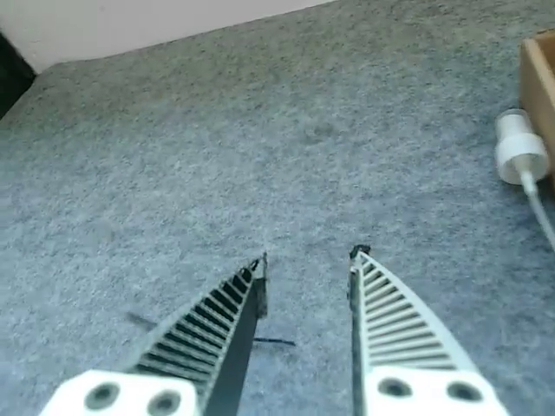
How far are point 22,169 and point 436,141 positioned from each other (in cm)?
38.4

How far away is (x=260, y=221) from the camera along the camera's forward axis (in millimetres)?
252

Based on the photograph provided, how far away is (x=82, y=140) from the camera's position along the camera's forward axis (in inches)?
15.26

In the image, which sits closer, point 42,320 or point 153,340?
point 153,340

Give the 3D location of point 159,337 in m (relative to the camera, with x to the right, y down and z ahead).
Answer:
(-0.028, 0.031, 0.094)

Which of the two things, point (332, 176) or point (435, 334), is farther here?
point (332, 176)

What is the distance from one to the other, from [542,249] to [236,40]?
34.6cm

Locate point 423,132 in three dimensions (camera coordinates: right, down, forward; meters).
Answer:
(0.095, -0.049, 0.255)

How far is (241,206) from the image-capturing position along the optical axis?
0.266 m

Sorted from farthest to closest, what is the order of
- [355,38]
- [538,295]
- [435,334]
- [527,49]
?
[355,38], [527,49], [538,295], [435,334]

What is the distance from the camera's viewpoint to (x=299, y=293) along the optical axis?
0.697ft

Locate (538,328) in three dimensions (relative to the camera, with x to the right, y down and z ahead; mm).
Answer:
(111, 52, 167)

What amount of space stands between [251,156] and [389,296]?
20.4 centimetres

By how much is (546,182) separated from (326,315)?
134mm

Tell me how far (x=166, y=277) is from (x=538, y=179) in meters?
0.217

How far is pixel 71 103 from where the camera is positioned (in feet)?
1.466

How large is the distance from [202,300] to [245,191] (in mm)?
168

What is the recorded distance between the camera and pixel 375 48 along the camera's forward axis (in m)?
0.329

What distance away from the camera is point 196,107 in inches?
14.22

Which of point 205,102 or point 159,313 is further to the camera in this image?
point 205,102

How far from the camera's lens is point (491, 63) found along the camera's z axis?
0.274 m

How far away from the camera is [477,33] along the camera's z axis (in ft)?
0.981

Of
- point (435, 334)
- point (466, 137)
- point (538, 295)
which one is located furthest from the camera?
point (466, 137)
